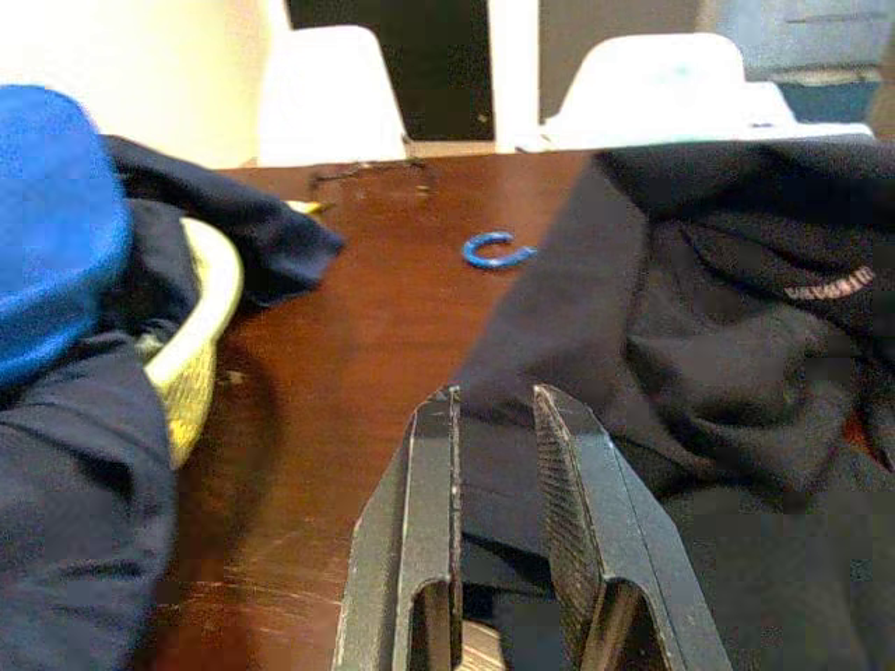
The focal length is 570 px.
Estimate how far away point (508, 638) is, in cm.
20.3
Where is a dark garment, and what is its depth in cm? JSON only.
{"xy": [287, 250], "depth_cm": 47.1}
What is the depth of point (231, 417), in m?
0.344
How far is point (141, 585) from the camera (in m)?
0.197
